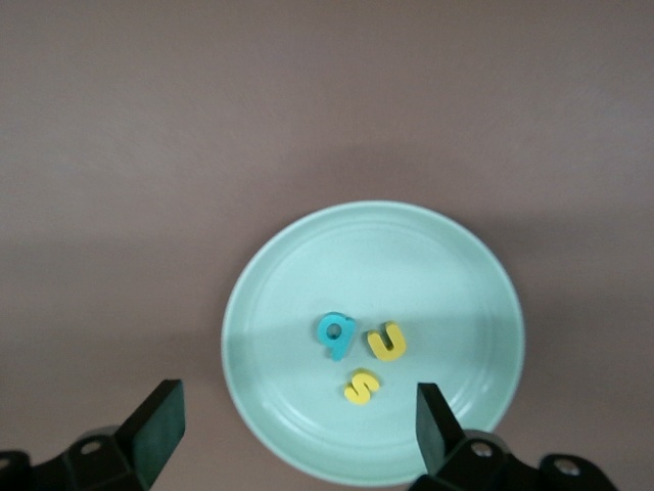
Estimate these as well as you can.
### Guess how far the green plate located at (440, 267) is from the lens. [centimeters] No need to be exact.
27 centimeters or so.

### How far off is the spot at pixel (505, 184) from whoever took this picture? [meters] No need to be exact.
Approximately 0.27 meters.

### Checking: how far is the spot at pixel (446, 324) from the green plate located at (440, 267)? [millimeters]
roughly 41 millimeters

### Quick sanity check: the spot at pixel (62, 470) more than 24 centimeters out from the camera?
no

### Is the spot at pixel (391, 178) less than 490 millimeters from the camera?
yes

